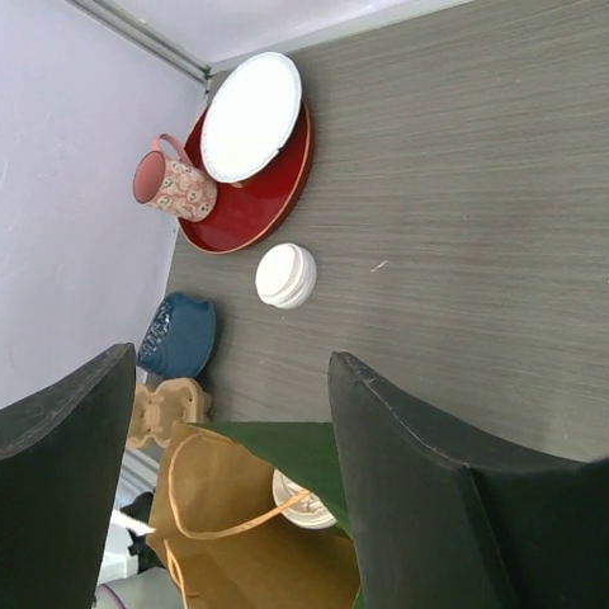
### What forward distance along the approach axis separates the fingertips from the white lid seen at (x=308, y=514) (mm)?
64 mm

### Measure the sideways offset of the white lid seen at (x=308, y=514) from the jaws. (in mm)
68 mm to the right

